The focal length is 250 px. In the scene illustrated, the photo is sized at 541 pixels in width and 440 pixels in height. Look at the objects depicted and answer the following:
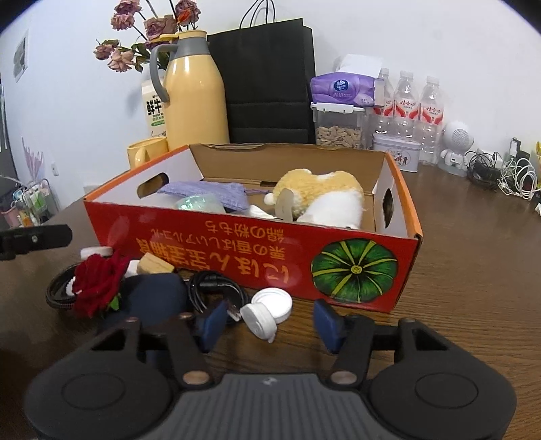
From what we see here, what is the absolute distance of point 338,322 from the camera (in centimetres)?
9.3

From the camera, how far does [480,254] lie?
229mm

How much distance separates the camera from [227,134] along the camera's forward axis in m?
0.507

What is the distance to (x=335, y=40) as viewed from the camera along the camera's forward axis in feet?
1.473

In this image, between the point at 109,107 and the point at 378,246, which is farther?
the point at 109,107

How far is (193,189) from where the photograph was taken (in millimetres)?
268

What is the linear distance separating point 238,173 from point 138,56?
479 mm

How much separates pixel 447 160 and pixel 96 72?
50.90 inches

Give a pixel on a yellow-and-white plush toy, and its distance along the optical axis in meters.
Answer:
(324, 196), 0.238 meters

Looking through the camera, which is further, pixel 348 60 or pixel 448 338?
pixel 348 60

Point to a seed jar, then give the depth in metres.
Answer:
[338,128], 0.467 metres

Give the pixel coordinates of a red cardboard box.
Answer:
(256, 257)

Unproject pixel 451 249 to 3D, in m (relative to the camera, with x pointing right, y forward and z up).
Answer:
(0.210, 0.240, -0.006)

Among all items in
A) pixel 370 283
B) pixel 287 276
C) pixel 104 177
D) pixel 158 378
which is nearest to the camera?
pixel 158 378

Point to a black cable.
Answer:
[212,288]

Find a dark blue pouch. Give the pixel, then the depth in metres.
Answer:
[152,298], 0.167 metres

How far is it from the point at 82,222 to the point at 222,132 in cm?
33.3

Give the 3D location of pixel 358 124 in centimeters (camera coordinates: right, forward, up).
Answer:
(17.4, 44.3, 24.1)

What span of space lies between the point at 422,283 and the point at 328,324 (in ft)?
0.516

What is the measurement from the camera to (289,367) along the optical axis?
0.150 meters

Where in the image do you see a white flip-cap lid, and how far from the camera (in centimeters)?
[264, 312], 16.0 centimeters

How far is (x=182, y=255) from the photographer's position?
21.1cm

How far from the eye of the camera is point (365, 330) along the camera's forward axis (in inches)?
3.22
